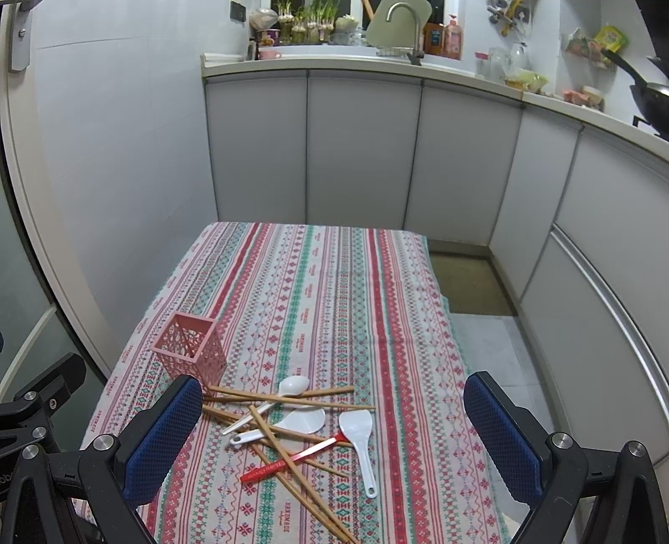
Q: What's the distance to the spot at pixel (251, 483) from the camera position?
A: 32.1cm
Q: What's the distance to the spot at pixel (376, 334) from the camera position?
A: 52.7cm
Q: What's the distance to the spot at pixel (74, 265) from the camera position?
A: 40.5cm
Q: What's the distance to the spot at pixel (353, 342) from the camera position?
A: 51.2cm
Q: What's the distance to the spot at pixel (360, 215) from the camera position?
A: 123.9cm
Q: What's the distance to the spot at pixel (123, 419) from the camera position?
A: 35.1cm
